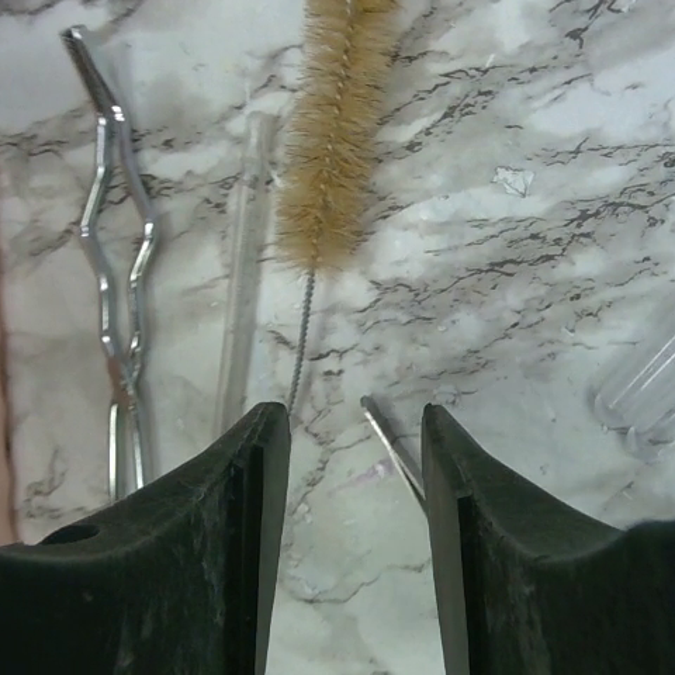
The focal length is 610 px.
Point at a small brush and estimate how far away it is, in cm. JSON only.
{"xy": [328, 130], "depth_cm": 19.3}
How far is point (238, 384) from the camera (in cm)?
21.5
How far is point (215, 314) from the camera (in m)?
0.213
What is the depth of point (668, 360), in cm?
17.6
